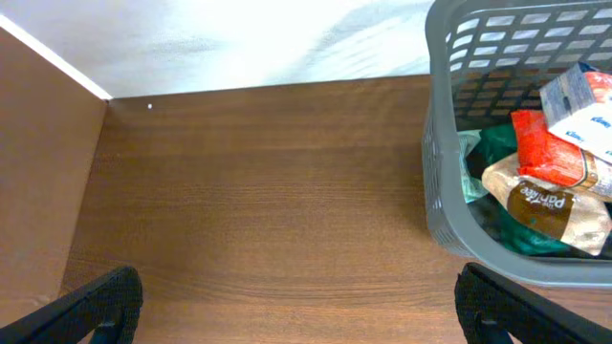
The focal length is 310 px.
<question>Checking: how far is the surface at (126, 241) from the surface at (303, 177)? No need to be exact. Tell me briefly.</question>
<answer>approx 36 cm</answer>
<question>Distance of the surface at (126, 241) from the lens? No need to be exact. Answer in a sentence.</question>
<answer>It's roughly 59 cm from the lens.</answer>
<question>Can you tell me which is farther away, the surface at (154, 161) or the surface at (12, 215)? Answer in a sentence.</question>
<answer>The surface at (154, 161) is more distant.</answer>
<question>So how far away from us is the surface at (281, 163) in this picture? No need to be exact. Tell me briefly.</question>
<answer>Somewhere near 60 cm.</answer>
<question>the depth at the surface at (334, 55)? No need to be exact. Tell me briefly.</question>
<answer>Roughly 57 cm.</answer>
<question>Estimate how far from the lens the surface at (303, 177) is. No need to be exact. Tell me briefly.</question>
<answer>Depth: 58 cm.</answer>
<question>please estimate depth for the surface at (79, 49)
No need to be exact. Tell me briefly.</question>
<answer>57 cm from the camera.</answer>
